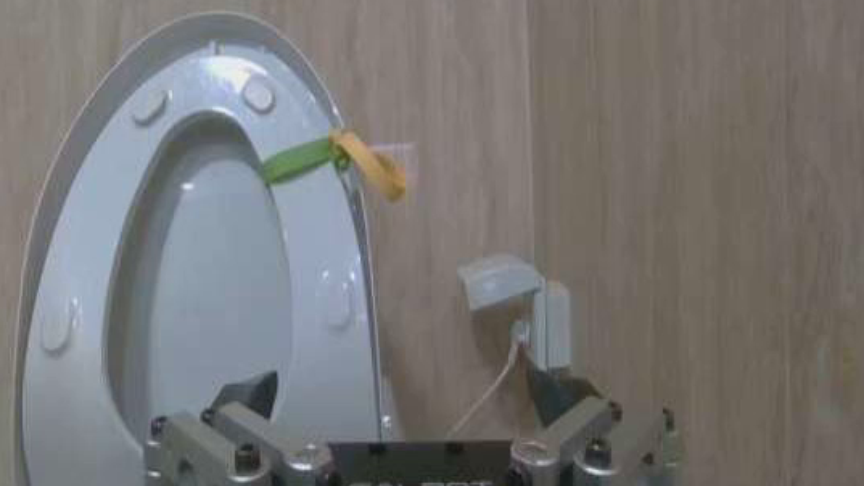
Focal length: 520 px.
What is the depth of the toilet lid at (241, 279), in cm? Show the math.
Physical span: about 37.9 cm
Edges: (21, 297), (369, 270)
Span in pixels = sqrt((369 - 21)^2 + (297 - 270)^2) = 349 px
Distance = focal length * physical span / span in pixels = 520 * 37.9 / 349 = 56.5 cm
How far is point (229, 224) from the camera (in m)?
0.632
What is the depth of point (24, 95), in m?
0.877
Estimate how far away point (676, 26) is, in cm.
50.5
